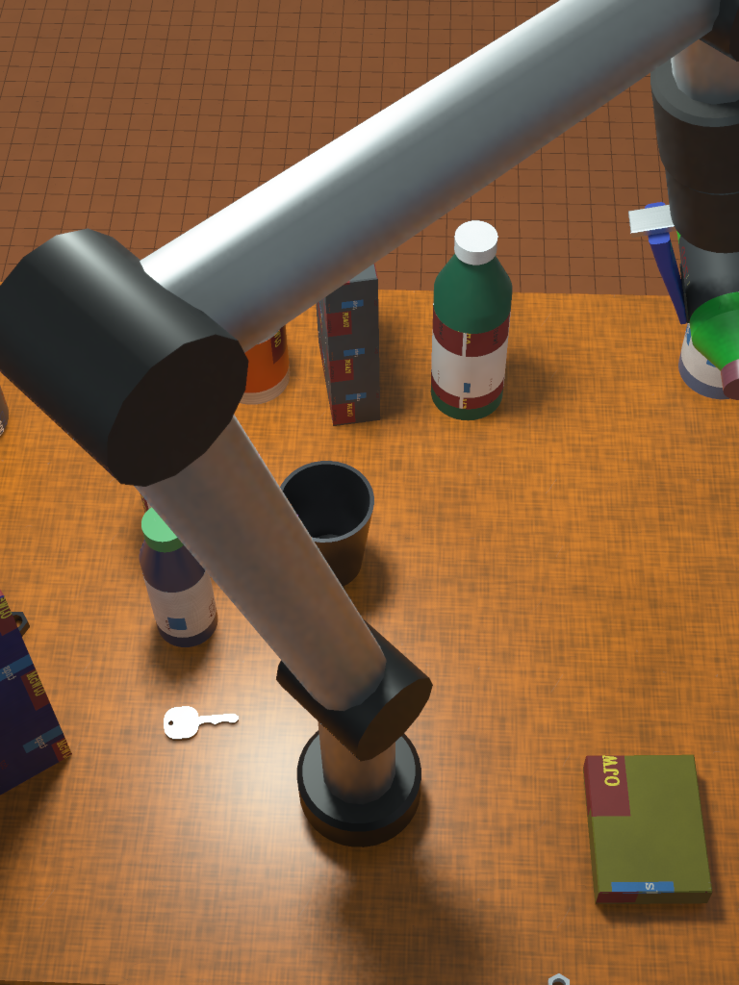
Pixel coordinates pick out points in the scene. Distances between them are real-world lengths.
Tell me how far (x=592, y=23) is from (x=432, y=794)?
1.824 feet

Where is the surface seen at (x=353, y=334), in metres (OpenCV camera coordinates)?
(-0.012, -0.115, 1.098)

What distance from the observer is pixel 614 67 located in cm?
63.4

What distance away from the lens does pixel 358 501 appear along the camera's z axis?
108.2 cm

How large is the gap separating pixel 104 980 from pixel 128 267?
586 mm

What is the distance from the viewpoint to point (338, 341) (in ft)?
3.618

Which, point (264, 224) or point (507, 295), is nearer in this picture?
point (264, 224)

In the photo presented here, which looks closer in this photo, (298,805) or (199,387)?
(199,387)

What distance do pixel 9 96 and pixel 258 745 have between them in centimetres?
155.6

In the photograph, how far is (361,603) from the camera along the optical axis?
3.601 feet

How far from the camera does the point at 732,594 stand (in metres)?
1.097

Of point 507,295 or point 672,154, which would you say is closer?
point 672,154

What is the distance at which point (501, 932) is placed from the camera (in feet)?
3.155

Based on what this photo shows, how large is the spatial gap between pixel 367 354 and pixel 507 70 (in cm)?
52.4

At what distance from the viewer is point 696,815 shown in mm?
980

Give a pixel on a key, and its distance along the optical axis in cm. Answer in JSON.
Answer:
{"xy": [191, 722], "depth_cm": 104.2}

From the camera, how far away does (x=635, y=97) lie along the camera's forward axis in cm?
227.7

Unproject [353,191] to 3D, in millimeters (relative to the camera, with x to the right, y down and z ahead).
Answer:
(-6, -110, 555)
